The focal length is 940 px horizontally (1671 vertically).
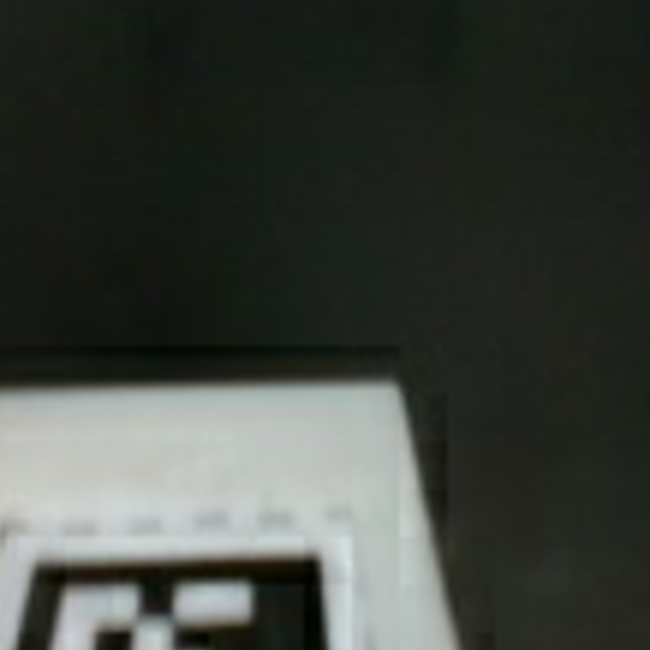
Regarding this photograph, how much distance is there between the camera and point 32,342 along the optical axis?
0.129m

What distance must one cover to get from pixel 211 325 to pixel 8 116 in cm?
3.1

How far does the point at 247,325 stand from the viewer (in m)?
0.131

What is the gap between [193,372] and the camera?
13.2 centimetres

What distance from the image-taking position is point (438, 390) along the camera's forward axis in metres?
0.134

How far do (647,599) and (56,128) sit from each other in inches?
3.69

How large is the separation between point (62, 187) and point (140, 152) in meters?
0.011

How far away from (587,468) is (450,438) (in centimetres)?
2.0

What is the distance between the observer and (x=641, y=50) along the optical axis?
0.127 m

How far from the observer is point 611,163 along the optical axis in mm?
130

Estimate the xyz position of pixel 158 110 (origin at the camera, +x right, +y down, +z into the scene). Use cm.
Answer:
(-2.2, -1.6, 12.4)

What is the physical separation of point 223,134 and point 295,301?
16 millimetres

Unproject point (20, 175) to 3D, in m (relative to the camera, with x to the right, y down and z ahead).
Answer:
(-0.041, -0.011, 0.124)

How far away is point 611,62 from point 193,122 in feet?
0.180

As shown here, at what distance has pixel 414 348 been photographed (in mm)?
133

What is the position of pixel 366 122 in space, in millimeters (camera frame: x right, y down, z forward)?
(5, -15, 126)

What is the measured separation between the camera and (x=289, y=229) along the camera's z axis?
128 mm

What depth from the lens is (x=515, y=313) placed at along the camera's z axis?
13.3 cm
